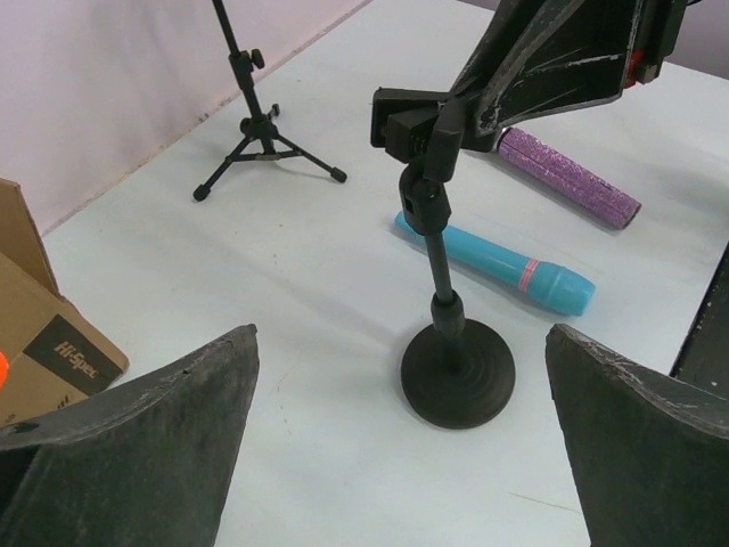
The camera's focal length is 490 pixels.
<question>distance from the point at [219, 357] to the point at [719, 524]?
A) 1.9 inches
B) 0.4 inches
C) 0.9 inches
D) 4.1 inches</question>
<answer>D</answer>
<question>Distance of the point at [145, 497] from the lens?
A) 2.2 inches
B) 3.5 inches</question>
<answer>B</answer>
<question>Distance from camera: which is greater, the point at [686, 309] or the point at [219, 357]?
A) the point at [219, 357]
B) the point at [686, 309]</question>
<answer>B</answer>
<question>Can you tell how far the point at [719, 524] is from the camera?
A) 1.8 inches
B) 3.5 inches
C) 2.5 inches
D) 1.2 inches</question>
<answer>C</answer>
